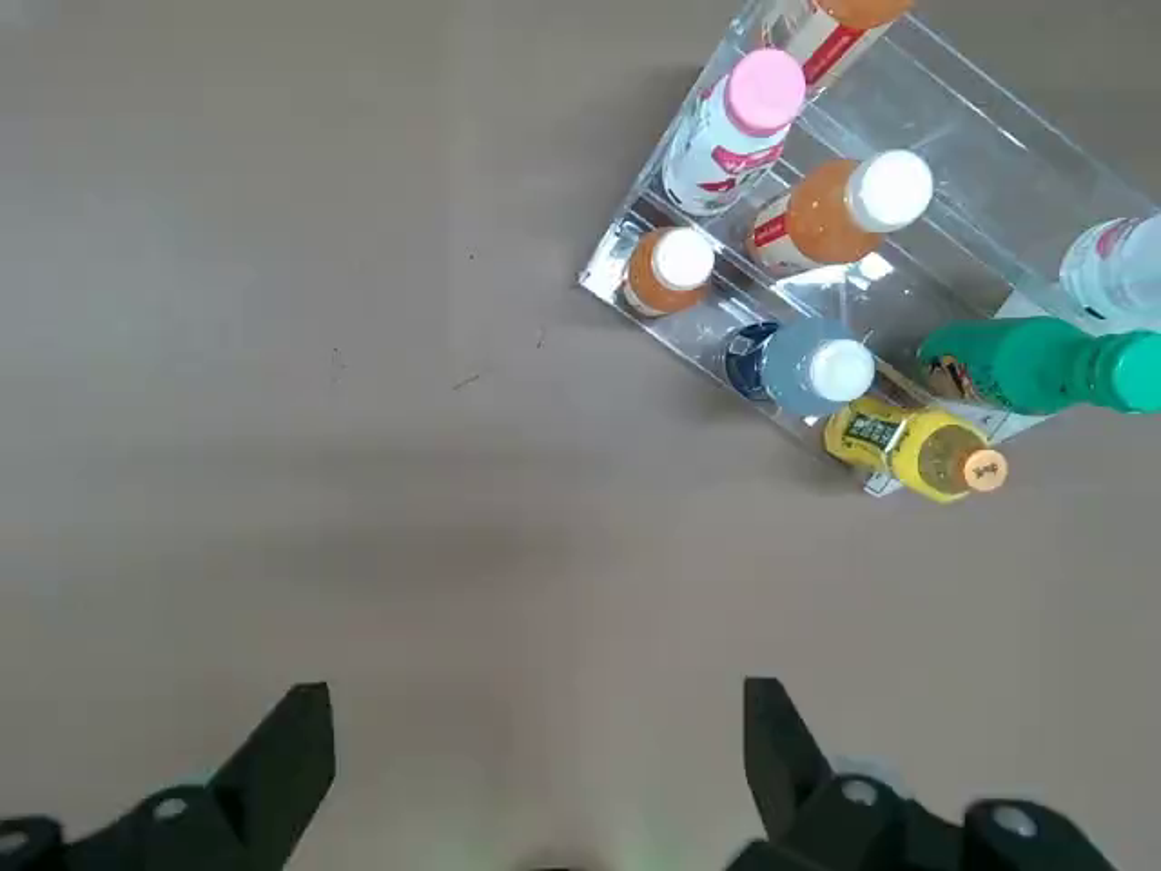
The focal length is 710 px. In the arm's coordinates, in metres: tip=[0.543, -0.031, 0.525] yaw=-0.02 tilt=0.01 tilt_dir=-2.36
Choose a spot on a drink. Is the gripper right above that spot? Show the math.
Drink: at (840, 209)
Where the gripper would land: (579, 429)
Offset right in the picture ≈ 0.149 m
Offset up in the picture ≈ 0.150 m
Picture right, in the arm's axes = (cos(yaw), sin(yaw)) = (cos(-0.02), sin(-0.02)) = (1.000, -0.020)
Picture up, in the arm's axes = (-sin(yaw), cos(yaw)) = (0.020, 1.000)
Move = offset right × picture right + offset up × picture up = 0.149 × (1.000, -0.020) + 0.150 × (0.020, 1.000) = (0.152, 0.147) m
New position = tip + move = (0.543, -0.031) + (0.152, 0.147) = (0.695, 0.116) m
Distance to move = √(0.152² + 0.147²) = 0.211 m
Lined up (within 0.02 m)? 0.211 ≥ 0.02, so no
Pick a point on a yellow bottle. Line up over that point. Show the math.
Yellow bottle: at (940, 458)
Where the gripper would land: (579, 429)
Offset right in the picture ≈ 0.253 m
Offset up in the picture ≈ -0.001 m
Picture right, in the arm's axes = (cos(yaw), sin(yaw)) = (cos(-0.02), sin(-0.02)) = (1.000, -0.020)
Picture up, in the arm's axes = (-sin(yaw), cos(yaw)) = (0.020, 1.000)
Move = offset right × picture right + offset up × picture up = 0.253 × (1.000, -0.020) + (-0.001) × (0.020, 1.000) = (0.253, -0.006) m
New position = tip + move = (0.543, -0.031) + (0.253, -0.006) = (0.796, -0.037) m
Distance to move = √(0.253² + (-0.006)²) = 0.253 m
Lined up to begin with (within 0.02 m)? 0.253 ≥ 0.02, so no
